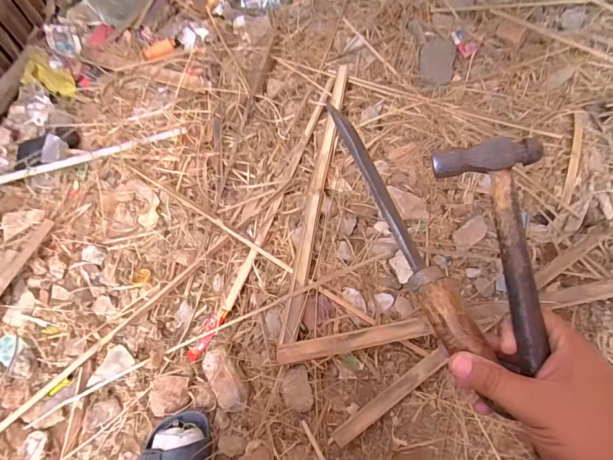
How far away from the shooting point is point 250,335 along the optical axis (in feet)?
2.28

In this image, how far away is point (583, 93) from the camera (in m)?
0.92

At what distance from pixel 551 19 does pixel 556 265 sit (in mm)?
823

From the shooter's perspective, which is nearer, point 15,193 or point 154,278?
point 154,278

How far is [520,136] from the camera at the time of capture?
0.86m

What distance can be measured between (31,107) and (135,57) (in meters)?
0.30

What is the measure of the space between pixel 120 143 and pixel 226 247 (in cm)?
38.2

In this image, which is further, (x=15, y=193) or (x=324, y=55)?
(x=324, y=55)

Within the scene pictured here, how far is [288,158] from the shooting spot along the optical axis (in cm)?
84.8

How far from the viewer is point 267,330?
0.69 m

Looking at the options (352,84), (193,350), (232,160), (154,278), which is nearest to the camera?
(193,350)

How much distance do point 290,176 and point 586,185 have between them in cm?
67.1

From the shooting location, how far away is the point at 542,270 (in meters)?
0.74

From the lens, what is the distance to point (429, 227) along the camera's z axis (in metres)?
0.78

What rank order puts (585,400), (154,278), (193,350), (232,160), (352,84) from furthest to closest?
(352,84) > (232,160) > (154,278) > (193,350) > (585,400)

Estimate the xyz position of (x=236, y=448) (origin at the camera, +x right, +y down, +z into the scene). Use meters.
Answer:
(-0.120, 0.375, 0.627)

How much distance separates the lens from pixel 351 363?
2.223 feet

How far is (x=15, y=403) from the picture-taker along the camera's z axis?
0.67 metres

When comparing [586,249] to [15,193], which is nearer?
[586,249]

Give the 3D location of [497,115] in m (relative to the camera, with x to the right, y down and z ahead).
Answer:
(0.466, -0.279, 0.891)

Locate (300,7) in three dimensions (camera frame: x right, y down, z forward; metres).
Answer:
(-0.019, -0.677, 1.111)

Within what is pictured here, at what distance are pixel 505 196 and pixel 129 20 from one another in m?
1.25

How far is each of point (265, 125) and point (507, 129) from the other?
0.58 metres
